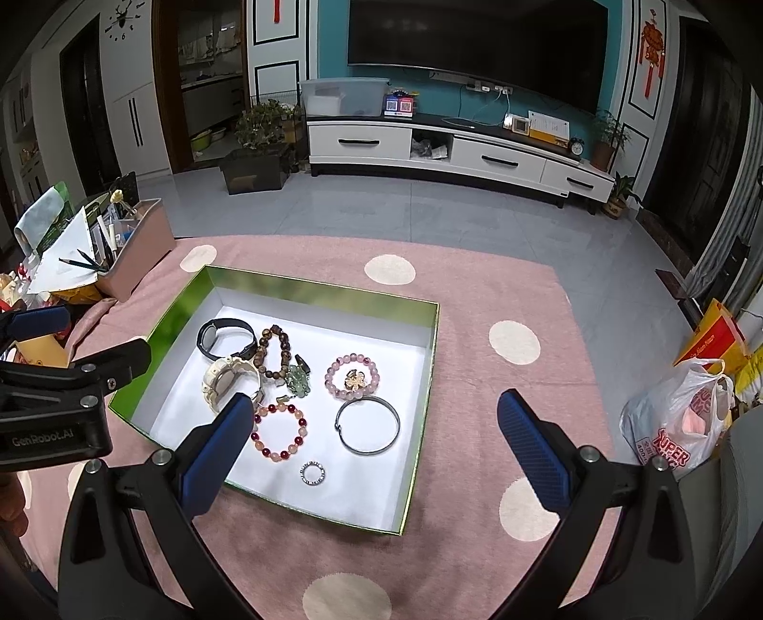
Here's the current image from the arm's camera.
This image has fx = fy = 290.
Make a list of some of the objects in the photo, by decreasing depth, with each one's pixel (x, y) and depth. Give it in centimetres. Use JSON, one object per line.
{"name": "white TV cabinet", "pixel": [479, 154], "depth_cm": 146.1}
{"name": "clear plastic storage box", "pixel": [350, 96], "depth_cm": 131.4}
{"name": "green box", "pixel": [324, 322], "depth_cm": 33.2}
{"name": "brown bead bracelet", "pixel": [260, 353], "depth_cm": 30.2}
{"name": "black wristband", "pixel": [206, 337], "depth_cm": 29.7}
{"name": "pink bead bracelet", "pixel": [356, 386], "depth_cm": 28.1}
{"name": "red bead bracelet", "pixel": [262, 411], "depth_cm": 26.2}
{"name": "white wristwatch", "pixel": [221, 375], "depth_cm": 25.7}

